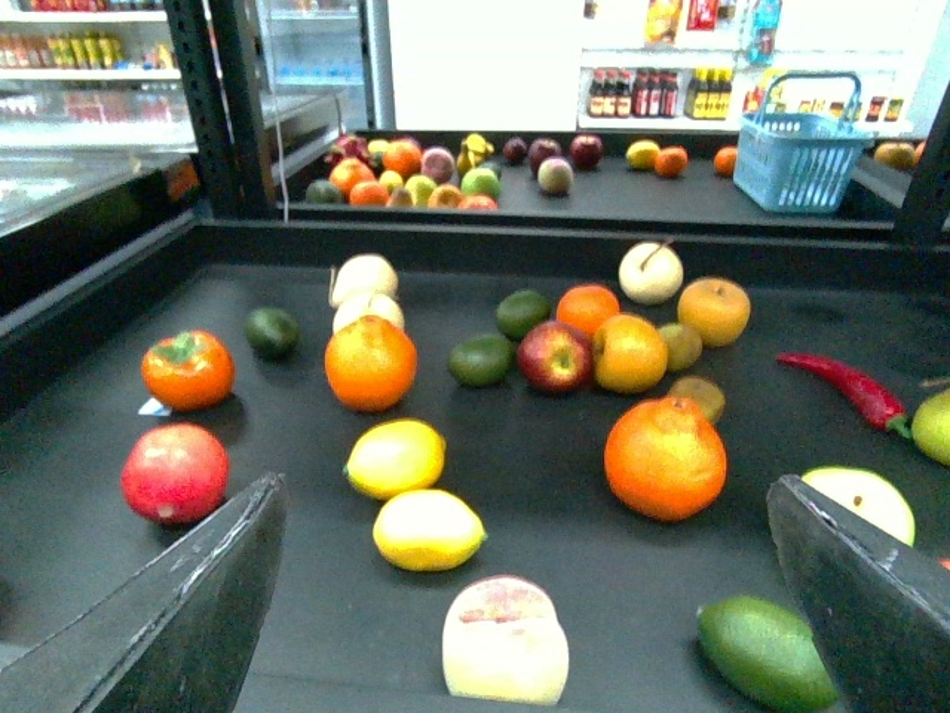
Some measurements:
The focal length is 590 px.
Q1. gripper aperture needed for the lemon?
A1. 8.6 cm

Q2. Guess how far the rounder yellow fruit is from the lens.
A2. 51.3 cm

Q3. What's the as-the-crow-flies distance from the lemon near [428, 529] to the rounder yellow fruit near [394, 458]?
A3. 8.6 cm

